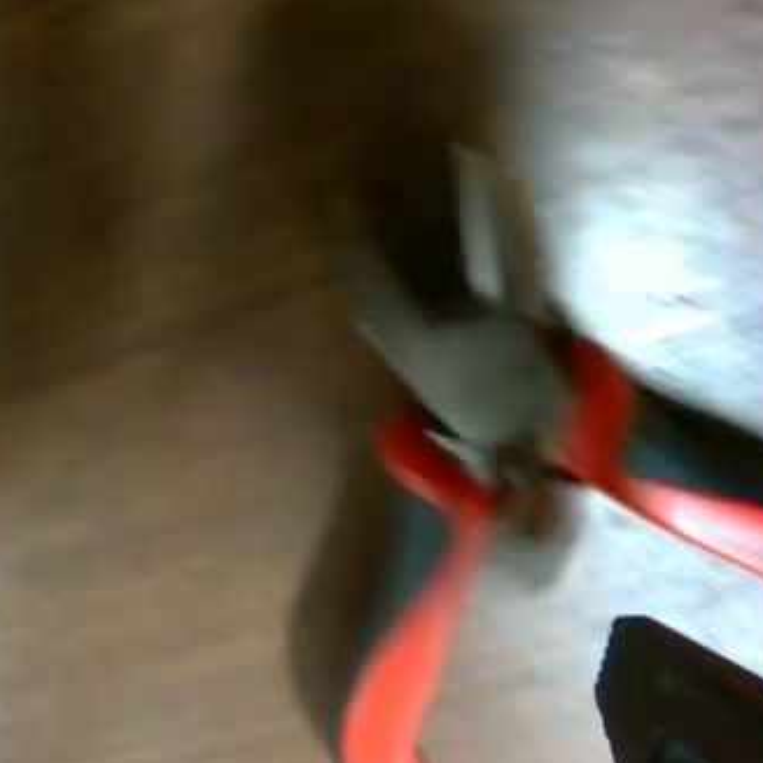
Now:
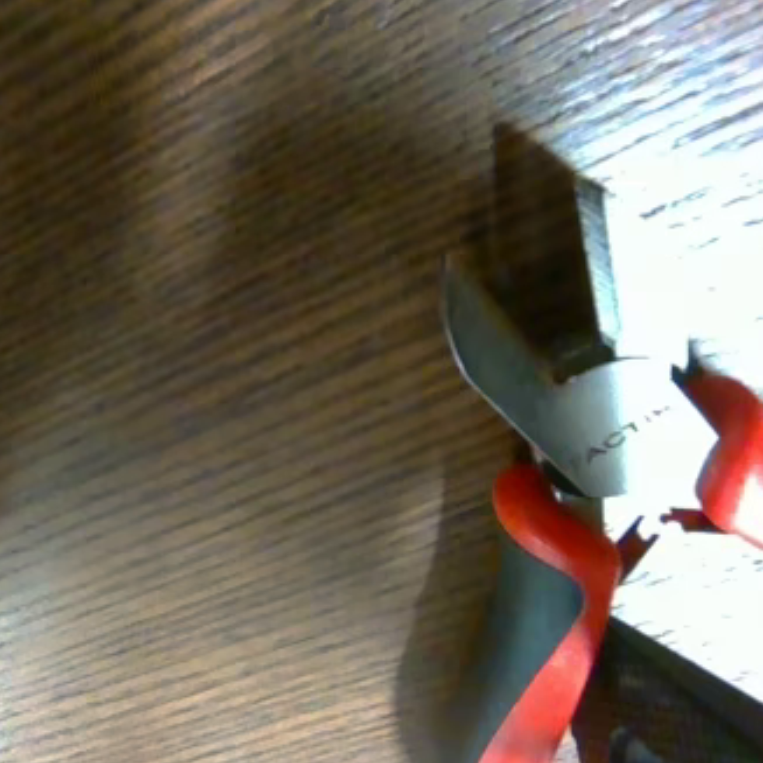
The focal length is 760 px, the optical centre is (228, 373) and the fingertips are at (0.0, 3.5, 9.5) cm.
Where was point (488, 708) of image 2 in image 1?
[365, 635]
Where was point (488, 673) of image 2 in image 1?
[370, 608]
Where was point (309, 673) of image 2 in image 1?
[213, 607]
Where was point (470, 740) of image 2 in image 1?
[349, 667]
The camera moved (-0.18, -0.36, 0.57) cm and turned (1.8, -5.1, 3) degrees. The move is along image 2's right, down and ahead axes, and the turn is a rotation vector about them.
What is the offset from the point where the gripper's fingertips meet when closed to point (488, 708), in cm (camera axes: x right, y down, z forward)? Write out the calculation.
In image 1: (365, 635)
Lens distortion: small
With the camera's turn undone = (365, 635) rotated by (-1.8, 5.1, -3) degrees = (453, 658)
Parallax in y = 658 − 708 = -50 px
Pixels from centre = 658 − 373 = 285 px
Depth = (focal length × move down − pixels from centre × move ahead) / parallax = (760 × (-0.36) − 285 × 0.57) / (-50) = (-273.6 − 162.45) / (-50) = -436.05 / (-50) = 8.7 cm
Right of the camera = (x − centre x) × depth / focal length = (488 − 228) × 8.7 / 760 = 3.0 cm
Down from the camera = (y − centre y) × depth / focal length = (708 − 373) × 8.7 / 760 = 3.8 cm
Offset = (right, down, depth) − fingertips = (3.0, 3.8, 8.7) − (0.0, 3.5, 9.5) = (3.0, 0.3, -0.8) cm
Between the fingers? maybe
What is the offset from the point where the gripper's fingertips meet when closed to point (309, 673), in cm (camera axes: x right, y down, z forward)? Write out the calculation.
In image 1: (213, 607)
Lens distortion: small
With the camera's turn undone = (213, 607) rotated by (-1.8, 5.1, -3) degrees = (294, 633)
Parallax in y = 633 − 673 = -40 px
Pixels from centre = 633 − 373 = 260 px
Depth = (focal length × move down − pixels from centre × move ahead) / parallax = (760 × (-0.36) − 260 × 0.57) / (-40) = (-273.6 − 148.2) / (-40) = -421.8 / (-40) = 10.5 cm
Right of the camera = (x − centre x) × depth / focal length = (309 − 228) × 10.5 / 760 = 1.1 cm
Down from the camera = (y − centre y) × depth / focal length = (673 − 373) × 10.5 / 760 = 4.1 cm
Offset = (right, down, depth) − fingertips = (1.1, 4.1, 10.5) − (0.0, 3.5, 9.5) = (1.1, 0.6, 1.0) cm
Between the fingers? maybe
